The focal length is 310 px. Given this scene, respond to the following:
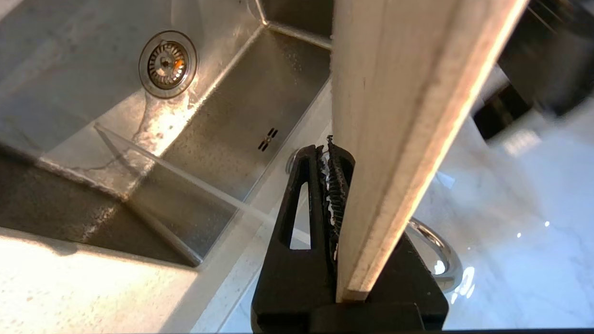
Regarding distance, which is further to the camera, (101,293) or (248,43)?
(248,43)

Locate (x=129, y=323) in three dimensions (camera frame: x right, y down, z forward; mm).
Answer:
(-213, 198, 383)

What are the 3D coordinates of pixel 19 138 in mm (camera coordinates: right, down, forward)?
(-360, -37, 392)

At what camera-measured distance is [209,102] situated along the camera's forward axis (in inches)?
24.27

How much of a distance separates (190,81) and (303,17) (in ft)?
0.837

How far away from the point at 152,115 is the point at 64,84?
14.7 cm

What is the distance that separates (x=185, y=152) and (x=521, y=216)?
2.058 feet

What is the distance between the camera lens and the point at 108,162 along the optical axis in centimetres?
51.2

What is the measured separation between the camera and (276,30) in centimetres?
66.5

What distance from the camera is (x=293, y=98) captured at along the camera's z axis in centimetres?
59.9

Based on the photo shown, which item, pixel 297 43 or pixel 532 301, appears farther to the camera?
pixel 297 43

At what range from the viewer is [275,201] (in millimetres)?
549

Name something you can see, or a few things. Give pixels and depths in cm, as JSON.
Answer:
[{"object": "steel sink", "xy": [259, 88], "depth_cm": 61.6}]

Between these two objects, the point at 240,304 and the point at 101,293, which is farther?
the point at 240,304

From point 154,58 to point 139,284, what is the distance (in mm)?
349

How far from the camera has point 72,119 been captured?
43.5 centimetres

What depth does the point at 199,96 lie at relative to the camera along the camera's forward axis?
1.989 feet

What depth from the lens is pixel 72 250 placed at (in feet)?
0.895
